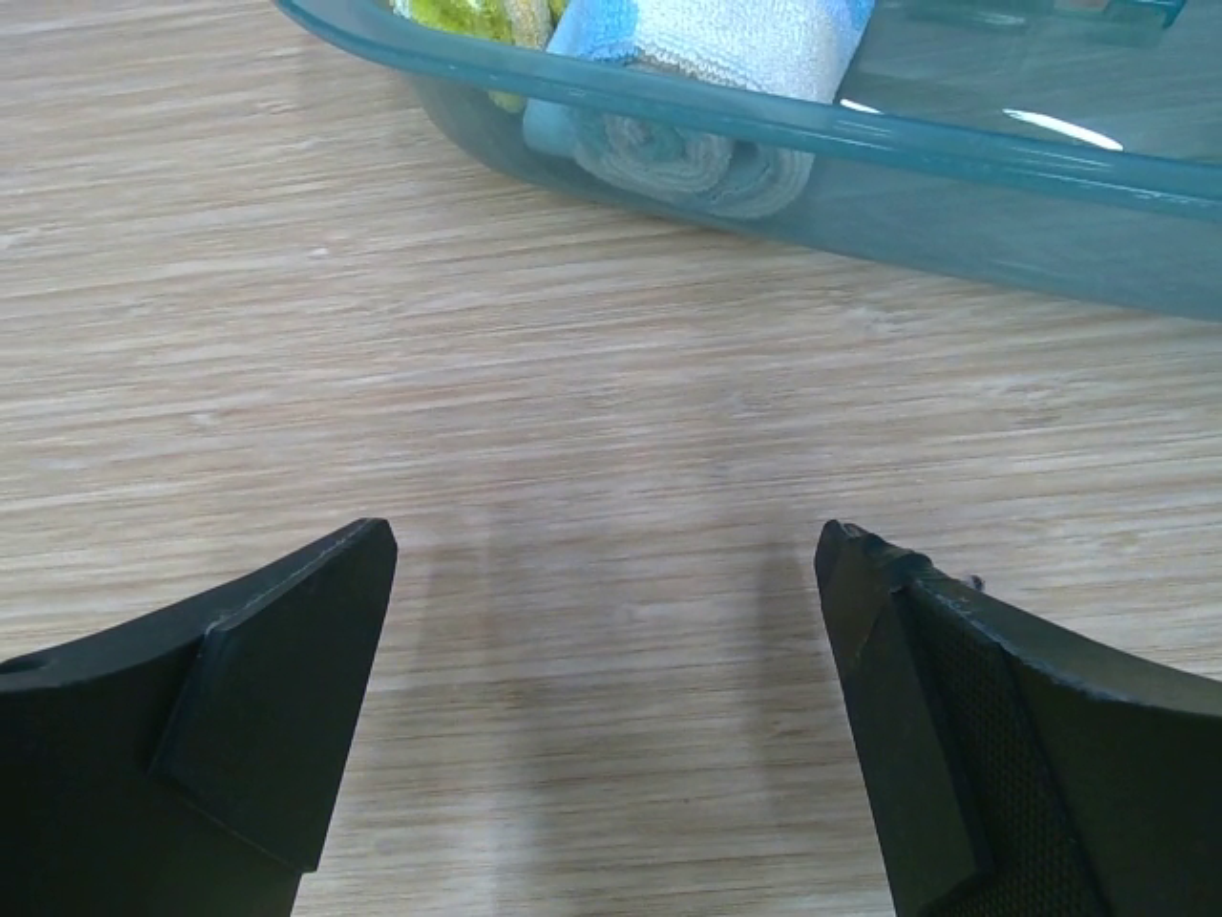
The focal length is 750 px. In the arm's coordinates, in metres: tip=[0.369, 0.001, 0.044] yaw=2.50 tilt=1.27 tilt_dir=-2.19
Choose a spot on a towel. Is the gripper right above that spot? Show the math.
Towel: pixel (791, 48)
Going straight down, the gripper lands at: (613, 581)
Gap right in the image ≈ 0.043 m
Gap up in the image ≈ 0.103 m
Image right, in the arm's axes = (cos(yaw), sin(yaw)) = (cos(2.50), sin(2.50)) = (-0.801, 0.598)
Image up, in the arm's axes = (-sin(yaw), cos(yaw)) = (-0.598, -0.801)
Move = gap right * image right + gap up * image up = 0.043 * (-0.801, 0.598) + 0.103 * (-0.598, -0.801) = (-0.096, -0.057) m
Goal = tip + move = (0.369, 0.001) + (-0.096, -0.057) = (0.273, -0.056) m
Distance to move = sqrt((-0.096)^2 + (-0.057)^2) = 0.112 m
Lined up (within 0.02 m)? 0.112 >= 0.02, so no
